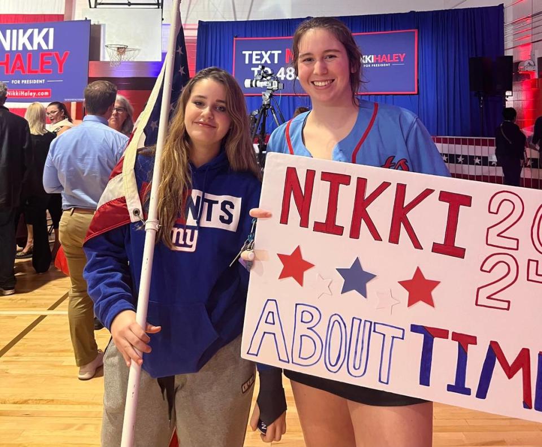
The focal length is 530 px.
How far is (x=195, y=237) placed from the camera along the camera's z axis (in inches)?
48.5

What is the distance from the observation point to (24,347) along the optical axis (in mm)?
3260

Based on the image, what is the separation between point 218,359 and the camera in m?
1.28

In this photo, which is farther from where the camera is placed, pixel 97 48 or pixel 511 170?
pixel 97 48

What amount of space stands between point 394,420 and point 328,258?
0.38 metres

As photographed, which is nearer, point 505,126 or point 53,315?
point 53,315

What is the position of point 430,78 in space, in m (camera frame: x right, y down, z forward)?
(2.96, -2.70, 9.80)

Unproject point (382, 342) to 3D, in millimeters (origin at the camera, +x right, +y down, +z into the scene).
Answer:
(243, 259, 1147)

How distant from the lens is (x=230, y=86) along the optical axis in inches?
50.1

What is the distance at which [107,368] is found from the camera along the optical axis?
1.32 metres

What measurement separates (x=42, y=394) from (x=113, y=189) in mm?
1821

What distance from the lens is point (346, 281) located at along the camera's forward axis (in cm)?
115

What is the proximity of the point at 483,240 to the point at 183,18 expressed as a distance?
975cm

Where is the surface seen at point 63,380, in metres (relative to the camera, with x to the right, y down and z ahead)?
(-1.11, 0.84, 2.83)

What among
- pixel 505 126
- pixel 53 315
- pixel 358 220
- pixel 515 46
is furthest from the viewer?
pixel 515 46

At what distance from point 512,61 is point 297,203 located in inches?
353

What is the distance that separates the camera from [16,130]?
13.9 ft

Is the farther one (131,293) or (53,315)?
(53,315)

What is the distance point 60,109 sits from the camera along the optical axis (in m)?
4.63

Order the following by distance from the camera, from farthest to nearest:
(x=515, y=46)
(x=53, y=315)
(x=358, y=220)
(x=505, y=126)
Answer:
(x=515, y=46) → (x=505, y=126) → (x=53, y=315) → (x=358, y=220)

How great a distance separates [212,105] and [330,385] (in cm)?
72

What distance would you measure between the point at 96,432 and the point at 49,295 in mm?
2403

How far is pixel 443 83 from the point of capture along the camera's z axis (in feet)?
32.2
